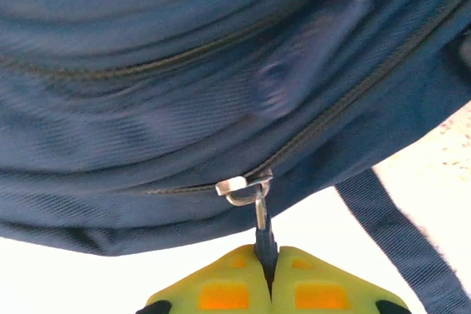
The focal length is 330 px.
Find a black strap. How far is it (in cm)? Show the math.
Pixel: (401, 249)
Edges: (401, 275), (435, 249)
Size in the image = sqrt((435 - 401)^2 + (275 - 249)^2) = 43 px
Actual size: about 2.4 cm
Depth = focal length * actual size / size in the image = 330 * 2.4 / 43 = 18.4 cm
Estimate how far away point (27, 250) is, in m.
0.175
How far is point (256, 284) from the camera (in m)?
0.069
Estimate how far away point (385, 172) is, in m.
0.182
